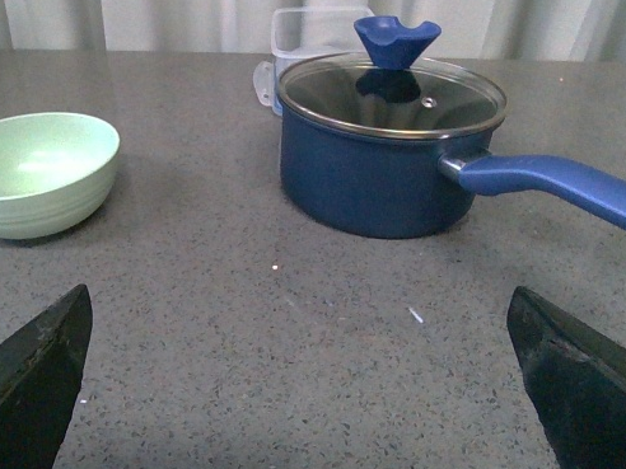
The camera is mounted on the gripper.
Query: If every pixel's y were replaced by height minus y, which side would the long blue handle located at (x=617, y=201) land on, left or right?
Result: Right.
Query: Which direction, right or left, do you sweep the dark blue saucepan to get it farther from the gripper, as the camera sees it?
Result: Right.
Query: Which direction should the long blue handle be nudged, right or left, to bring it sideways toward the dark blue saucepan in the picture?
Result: Left.
